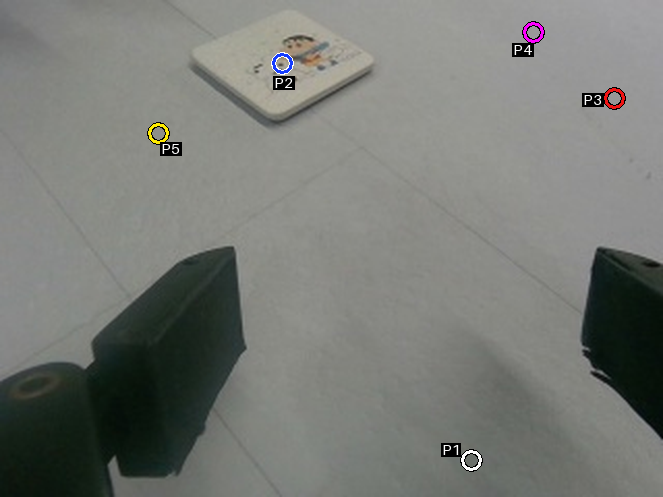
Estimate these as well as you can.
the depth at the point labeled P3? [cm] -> roughly 18.5 cm
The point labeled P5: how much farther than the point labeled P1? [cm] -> roughly 6.6 cm
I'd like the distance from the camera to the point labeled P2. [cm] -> roughly 18.7 cm
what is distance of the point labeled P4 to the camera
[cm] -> roughly 21.4 cm
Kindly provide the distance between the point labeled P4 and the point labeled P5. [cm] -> roughly 18.1 cm
